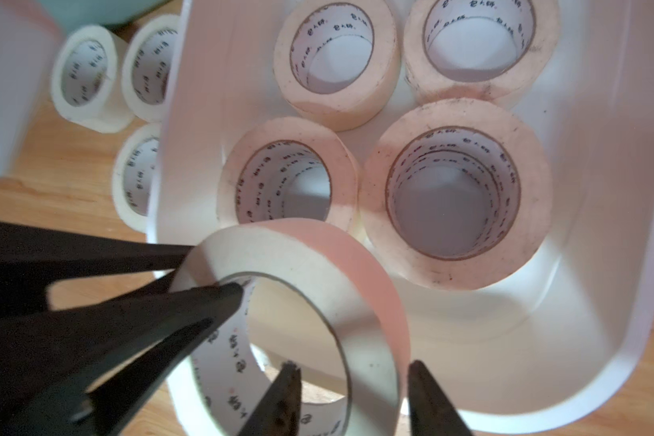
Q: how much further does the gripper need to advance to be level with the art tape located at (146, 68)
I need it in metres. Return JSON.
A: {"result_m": 0.301}
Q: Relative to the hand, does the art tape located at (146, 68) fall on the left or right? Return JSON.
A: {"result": "left"}
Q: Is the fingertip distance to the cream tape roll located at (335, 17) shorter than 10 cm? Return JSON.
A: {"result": false}
